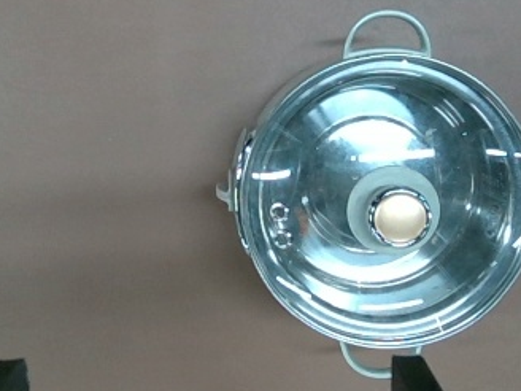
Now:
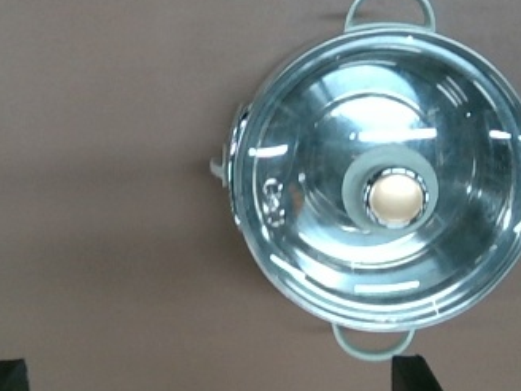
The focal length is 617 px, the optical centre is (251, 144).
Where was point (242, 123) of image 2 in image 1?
[246, 149]
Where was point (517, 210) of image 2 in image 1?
[516, 226]
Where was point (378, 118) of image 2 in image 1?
[378, 140]
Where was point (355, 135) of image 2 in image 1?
[355, 158]
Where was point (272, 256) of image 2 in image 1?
[279, 279]
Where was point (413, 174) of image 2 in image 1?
[416, 193]
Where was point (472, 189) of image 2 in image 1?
[471, 207]
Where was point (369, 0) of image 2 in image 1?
[365, 27]
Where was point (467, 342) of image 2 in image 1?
[472, 357]
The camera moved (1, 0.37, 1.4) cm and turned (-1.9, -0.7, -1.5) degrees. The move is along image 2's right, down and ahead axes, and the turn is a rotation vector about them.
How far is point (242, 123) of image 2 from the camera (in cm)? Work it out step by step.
In image 1: (246, 149)
Lens distortion: small
Corrected for the turn = (246, 149) rotated by (1.9, 0.7, 1.5) degrees = (254, 129)
Disparity in x = 254 - 242 = 12 px
Pixels from centre = 254 - 251 = 3 px
Depth = (focal length * move right - pixels from centre * move ahead) / disparity = (617 * 1 - 3 * 1.4) / 12 = (617 - 4.2) / 12 = 612.8 / 12 = 51.1 cm
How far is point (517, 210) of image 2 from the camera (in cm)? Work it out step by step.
In image 1: (516, 226)
Lens distortion: small
Corrected for the turn = (516, 226) rotated by (1.9, 0.7, 1.5) degrees = (522, 213)
Disparity in x = 522 - 517 = 5 px, too small to triangulate
Depth by eye: about 48.8 cm
